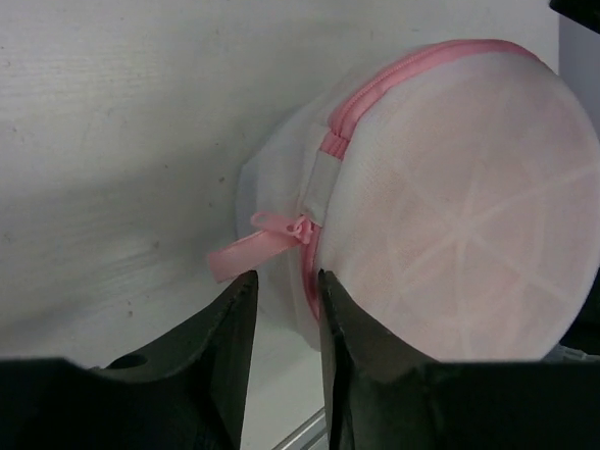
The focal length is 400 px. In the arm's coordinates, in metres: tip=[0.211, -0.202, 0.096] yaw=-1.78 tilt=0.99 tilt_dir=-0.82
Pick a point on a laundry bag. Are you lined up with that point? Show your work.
Laundry bag: at (441, 180)
Where the gripper would land if lowered straight down: (188, 242)
Offset right in the image ~ 0.054 m
Offset up in the image ~ 0.035 m
Image right, in the arm's axes = (cos(yaw), sin(yaw)) = (cos(-1.78), sin(-1.78)) = (-0.208, -0.978)
Image up, in the arm's axes = (-sin(yaw), cos(yaw)) = (0.978, -0.208)
Move = offset right * image right + offset up * image up = 0.054 * (-0.208, -0.978) + 0.035 * (0.978, -0.208) = (0.023, -0.060) m
New position = tip + move = (0.211, -0.202) + (0.023, -0.060) = (0.234, -0.262) m
Distance to move = sqrt(0.023**2 + (-0.060)**2) = 0.064 m
Lined up (within 0.02 m)? 0.064 >= 0.02, so no
